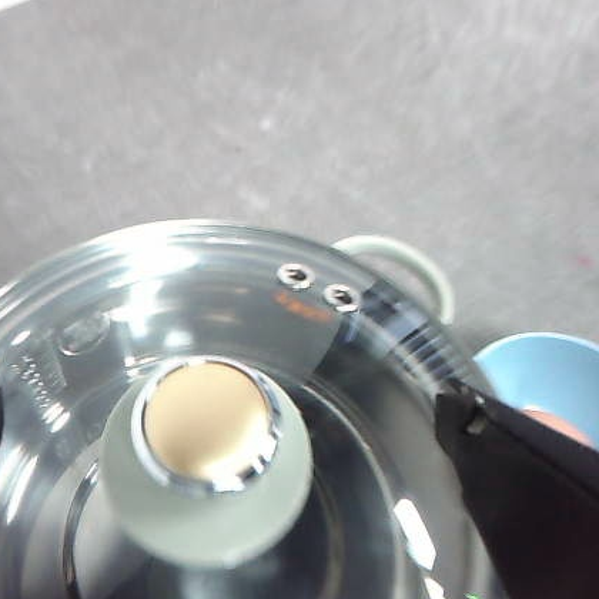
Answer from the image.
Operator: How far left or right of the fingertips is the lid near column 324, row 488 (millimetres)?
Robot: right 52 millimetres
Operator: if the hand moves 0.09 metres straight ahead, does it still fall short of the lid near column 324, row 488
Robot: yes
